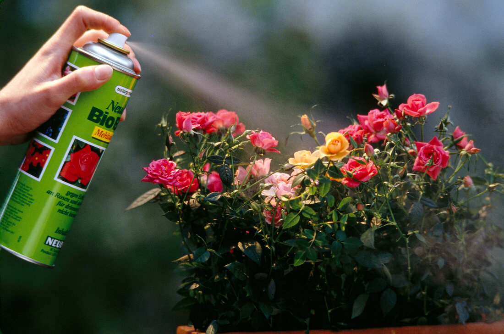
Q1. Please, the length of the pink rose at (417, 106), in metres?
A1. about 0.041 metres

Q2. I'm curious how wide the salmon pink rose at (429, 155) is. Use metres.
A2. about 0.037 metres

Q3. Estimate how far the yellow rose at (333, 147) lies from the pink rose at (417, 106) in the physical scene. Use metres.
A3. about 0.107 metres

